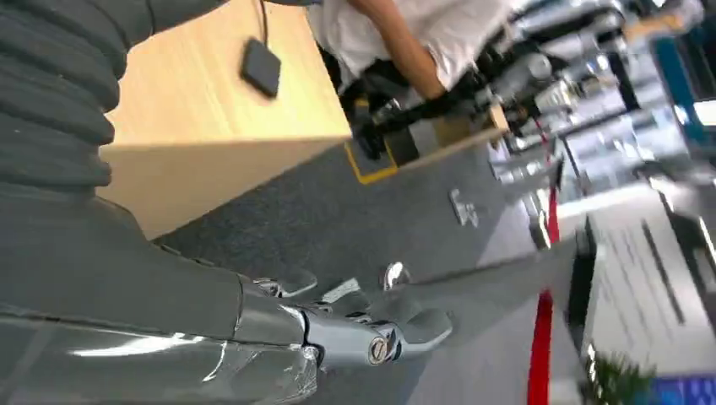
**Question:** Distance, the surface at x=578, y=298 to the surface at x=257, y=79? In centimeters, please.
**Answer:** 95.3 cm

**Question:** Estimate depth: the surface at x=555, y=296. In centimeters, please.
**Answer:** 103.3 cm

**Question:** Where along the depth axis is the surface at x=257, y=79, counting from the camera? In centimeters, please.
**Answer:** 45.4 cm

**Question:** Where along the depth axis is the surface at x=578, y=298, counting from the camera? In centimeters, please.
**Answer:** 95.4 cm

